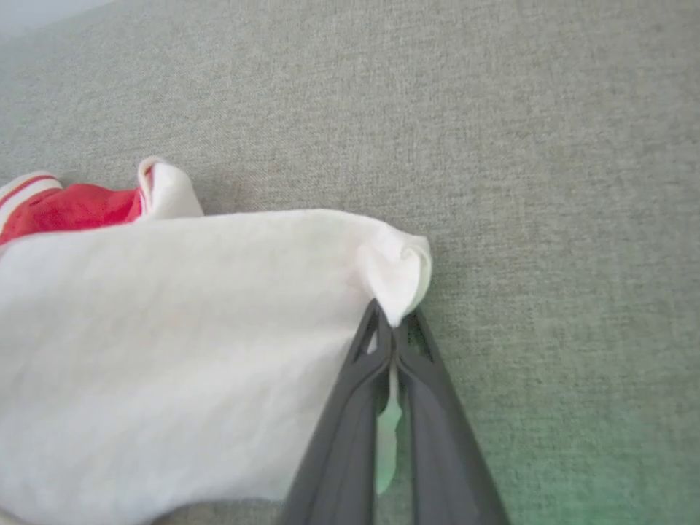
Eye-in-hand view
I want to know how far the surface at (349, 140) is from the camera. 13.2 centimeters
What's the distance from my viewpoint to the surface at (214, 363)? 11.2 centimeters
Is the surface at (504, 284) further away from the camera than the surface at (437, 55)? no
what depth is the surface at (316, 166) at 13.2 centimeters
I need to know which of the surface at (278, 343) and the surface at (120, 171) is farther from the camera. the surface at (120, 171)
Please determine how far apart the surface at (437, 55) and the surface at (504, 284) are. 9.4 centimeters
